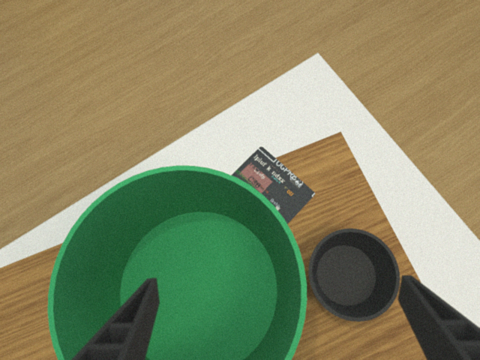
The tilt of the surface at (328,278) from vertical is 90 degrees.
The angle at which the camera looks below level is 74 degrees.
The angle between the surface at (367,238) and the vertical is 16 degrees.
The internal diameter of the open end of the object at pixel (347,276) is 0.083 m.
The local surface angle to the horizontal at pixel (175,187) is 87 degrees.
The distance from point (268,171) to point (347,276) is 0.145 m.
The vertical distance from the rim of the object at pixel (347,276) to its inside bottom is 0.031 m.
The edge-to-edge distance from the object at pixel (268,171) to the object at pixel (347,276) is 0.044 m.
